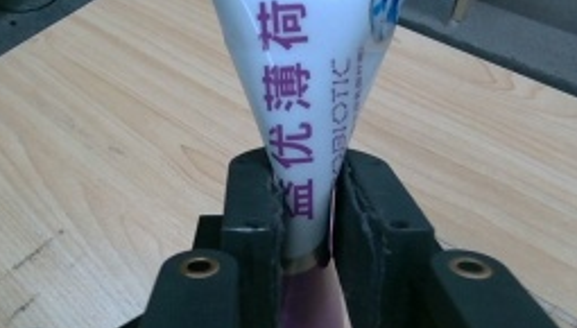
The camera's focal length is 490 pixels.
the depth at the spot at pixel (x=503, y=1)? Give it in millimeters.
1419 millimeters
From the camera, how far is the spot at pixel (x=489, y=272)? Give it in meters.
0.071 meters
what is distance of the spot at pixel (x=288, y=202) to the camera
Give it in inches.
3.6 inches
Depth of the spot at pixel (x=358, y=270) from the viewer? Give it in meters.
0.083 meters
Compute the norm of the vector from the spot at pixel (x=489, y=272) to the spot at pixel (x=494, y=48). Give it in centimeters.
134.6 centimeters
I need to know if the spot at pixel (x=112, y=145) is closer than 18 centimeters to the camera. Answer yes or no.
No
